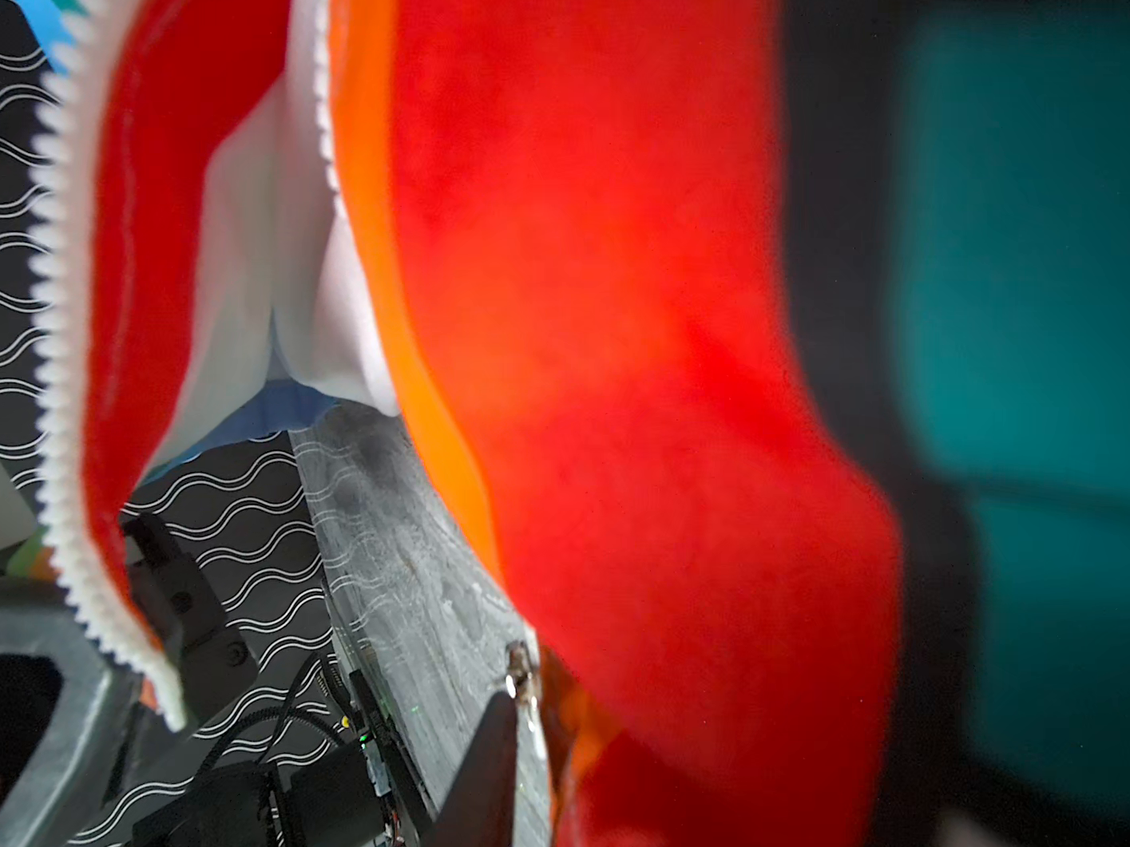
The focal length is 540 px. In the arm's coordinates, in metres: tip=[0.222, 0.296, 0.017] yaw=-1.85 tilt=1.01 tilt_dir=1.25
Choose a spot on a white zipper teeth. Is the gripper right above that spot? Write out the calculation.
White zipper teeth: at (65, 522)
Spot straight below the gripper: (598, 689)
Offset right in the image ≈ -0.036 m
Offset up in the image ≈ 0.041 m
Image right, in the arm's axes = (cos(yaw), sin(yaw)) = (cos(-1.85), sin(-1.85)) = (-0.276, -0.961)
Image up, in the arm's axes = (-sin(yaw), cos(yaw)) = (0.961, -0.276)
Move = offset right * image right + offset up * image up = -0.036 * (-0.276, -0.961) + 0.041 * (0.961, -0.276) = (0.049, 0.023) m
New position = tip + move = (0.222, 0.296) + (0.049, 0.023) = (0.271, 0.319) m
Length of the move = sqrt(0.049^2 + 0.023^2) = 0.054 m
Lined up (within 0.02 m)? 0.054 >= 0.02, so no
